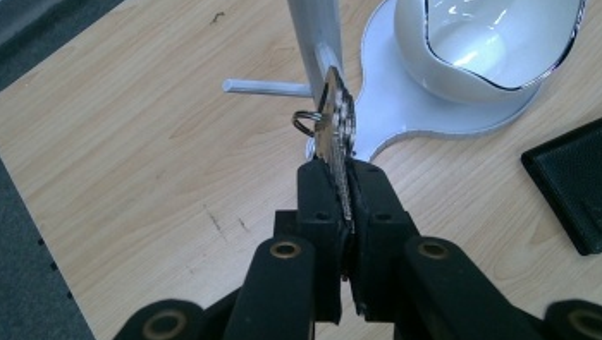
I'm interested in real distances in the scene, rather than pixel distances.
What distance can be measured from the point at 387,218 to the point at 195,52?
36.8 cm

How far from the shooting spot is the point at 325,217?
0.276ft

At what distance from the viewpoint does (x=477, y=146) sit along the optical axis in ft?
1.09

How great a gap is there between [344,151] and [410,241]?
4.0cm

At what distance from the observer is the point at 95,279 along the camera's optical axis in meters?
0.35

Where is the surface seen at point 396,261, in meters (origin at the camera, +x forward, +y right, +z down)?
(0.081, 0.021, 0.020)

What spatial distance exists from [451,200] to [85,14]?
1333 millimetres

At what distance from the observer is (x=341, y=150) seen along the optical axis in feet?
0.36

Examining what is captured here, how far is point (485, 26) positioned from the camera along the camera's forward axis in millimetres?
342

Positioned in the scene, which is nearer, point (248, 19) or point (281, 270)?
point (281, 270)

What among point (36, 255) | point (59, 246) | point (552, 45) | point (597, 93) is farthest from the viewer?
point (36, 255)

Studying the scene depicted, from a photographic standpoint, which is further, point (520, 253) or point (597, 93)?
point (597, 93)

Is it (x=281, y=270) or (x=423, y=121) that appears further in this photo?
(x=423, y=121)

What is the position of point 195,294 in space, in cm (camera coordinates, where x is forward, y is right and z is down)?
(33.3, -9.5, 11.2)

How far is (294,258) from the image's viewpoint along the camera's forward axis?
0.07m

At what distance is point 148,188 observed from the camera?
36.5cm

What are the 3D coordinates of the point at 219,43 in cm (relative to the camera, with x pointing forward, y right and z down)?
(39.7, -8.7, -13.5)

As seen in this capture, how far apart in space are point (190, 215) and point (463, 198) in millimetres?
248

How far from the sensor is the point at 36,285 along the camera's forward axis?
3.303ft

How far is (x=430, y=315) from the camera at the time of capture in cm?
6.1

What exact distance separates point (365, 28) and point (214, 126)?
0.581ft

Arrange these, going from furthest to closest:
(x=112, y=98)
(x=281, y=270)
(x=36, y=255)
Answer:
(x=36, y=255), (x=112, y=98), (x=281, y=270)
